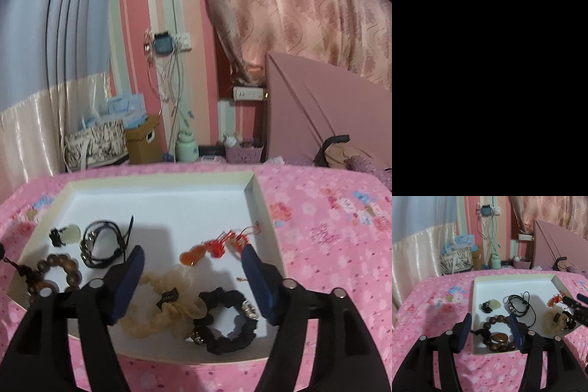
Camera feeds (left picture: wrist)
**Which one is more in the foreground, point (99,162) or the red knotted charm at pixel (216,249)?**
the red knotted charm at pixel (216,249)

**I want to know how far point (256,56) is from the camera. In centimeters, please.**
69 centimeters

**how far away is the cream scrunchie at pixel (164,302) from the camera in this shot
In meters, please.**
0.14 meters

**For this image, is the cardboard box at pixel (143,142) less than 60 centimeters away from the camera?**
nope

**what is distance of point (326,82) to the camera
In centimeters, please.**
60 centimeters

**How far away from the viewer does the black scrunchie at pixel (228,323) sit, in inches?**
6 inches

